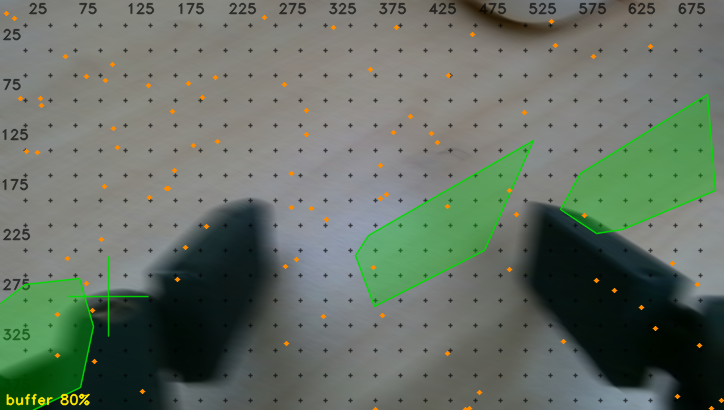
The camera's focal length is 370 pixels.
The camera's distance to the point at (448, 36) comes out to 15.4 cm.
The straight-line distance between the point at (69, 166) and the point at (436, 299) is 12.5 cm.
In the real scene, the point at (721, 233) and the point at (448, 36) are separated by 11.5 cm, point to point.
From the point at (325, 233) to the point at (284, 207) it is 1.6 cm.
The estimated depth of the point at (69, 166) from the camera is 12.1 cm.
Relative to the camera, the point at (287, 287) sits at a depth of 10.3 cm.
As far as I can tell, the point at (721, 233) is 11.1 cm from the camera.
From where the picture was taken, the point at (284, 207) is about 11.5 cm away.
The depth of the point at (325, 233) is 11.1 cm.
